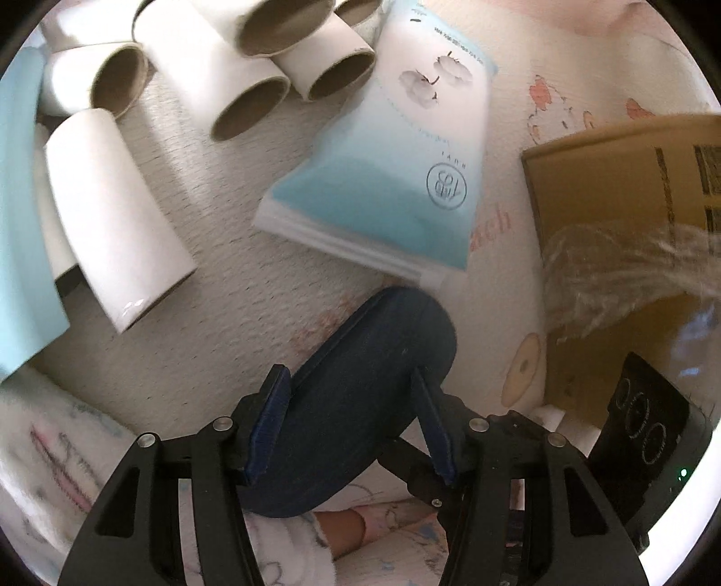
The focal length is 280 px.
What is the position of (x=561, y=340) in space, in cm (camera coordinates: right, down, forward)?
(18.2, 3.4, 19.3)

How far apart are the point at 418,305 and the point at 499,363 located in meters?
0.115

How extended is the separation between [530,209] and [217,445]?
24.3 centimetres

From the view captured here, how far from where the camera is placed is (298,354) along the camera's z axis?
0.142 metres

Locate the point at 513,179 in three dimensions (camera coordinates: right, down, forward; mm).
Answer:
(122, -95, 174)

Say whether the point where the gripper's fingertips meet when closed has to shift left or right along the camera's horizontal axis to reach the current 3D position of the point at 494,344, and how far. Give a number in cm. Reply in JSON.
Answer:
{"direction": "right", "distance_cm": 10.8}

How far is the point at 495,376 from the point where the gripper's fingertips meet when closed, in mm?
138

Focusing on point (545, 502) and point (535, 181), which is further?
point (535, 181)

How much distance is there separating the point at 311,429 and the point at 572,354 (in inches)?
8.63

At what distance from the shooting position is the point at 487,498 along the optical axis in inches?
1.76

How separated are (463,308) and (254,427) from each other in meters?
0.155

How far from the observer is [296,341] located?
14.0 cm

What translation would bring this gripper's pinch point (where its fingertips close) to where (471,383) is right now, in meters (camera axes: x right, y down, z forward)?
(0.091, 0.029, 0.067)

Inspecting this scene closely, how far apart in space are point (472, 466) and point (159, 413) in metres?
0.162

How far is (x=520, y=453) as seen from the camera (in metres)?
0.061

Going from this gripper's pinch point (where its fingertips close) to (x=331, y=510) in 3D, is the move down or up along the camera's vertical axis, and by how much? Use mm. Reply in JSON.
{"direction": "down", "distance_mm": 146}

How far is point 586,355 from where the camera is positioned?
0.167 meters

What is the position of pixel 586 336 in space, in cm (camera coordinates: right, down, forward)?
(18.7, 2.7, 16.4)

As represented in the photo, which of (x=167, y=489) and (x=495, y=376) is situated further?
(x=495, y=376)

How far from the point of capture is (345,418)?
5.32 inches

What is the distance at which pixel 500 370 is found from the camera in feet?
0.661

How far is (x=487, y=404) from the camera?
206mm

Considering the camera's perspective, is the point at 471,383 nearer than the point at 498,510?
No

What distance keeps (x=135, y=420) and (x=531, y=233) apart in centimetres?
31.4

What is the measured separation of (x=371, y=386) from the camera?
136 mm
